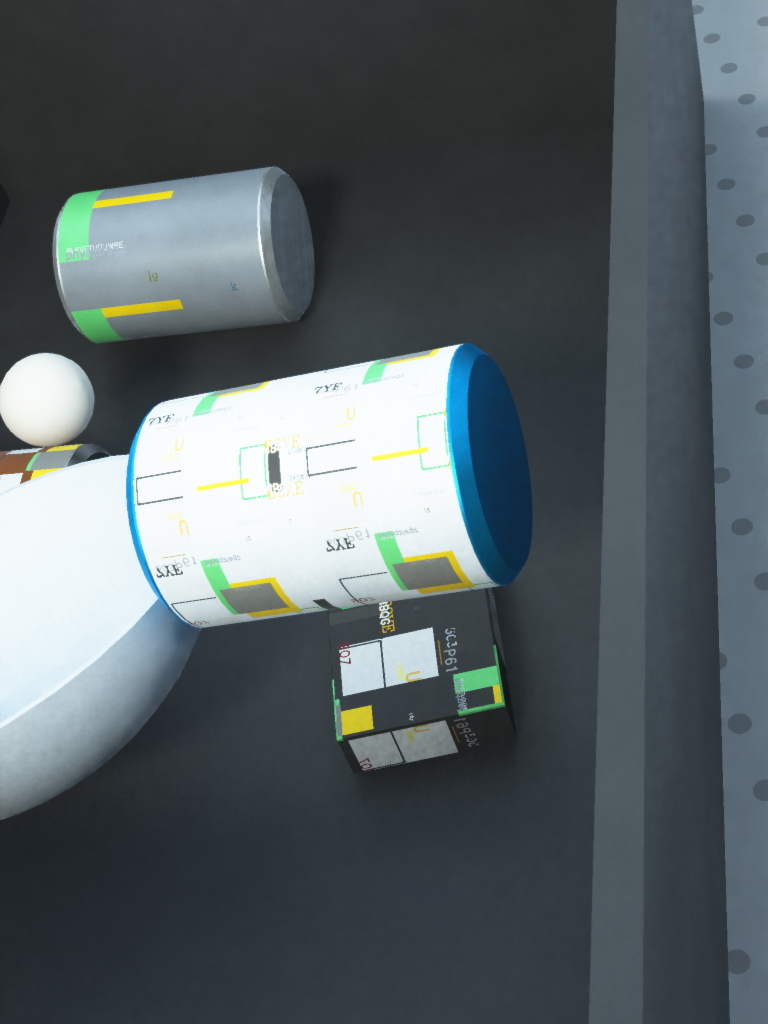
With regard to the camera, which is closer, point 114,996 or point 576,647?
point 114,996

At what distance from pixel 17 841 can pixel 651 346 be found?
0.34 metres

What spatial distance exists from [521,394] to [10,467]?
22.6cm

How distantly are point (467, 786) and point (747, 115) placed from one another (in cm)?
39.9

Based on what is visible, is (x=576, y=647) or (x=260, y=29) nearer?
(x=576, y=647)

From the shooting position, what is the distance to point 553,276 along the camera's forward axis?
772 mm

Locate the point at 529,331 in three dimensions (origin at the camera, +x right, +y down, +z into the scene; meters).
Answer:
(0.068, -0.084, 0.752)

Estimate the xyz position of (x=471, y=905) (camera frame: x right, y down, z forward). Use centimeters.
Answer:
(3.1, 13.9, 57.4)

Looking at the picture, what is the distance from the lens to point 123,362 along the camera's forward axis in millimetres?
810

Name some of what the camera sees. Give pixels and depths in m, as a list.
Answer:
- box (419, 678): 0.610 m

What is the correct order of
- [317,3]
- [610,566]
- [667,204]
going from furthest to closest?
1. [317,3]
2. [667,204]
3. [610,566]

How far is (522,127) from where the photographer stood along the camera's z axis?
0.85 meters

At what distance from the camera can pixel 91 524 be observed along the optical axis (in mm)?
642

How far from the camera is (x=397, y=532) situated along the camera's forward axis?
1.527 ft

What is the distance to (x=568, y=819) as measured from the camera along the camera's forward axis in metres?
0.59

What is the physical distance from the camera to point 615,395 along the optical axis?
0.41 meters

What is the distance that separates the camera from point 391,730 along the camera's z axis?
0.60 metres

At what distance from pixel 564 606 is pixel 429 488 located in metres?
0.20
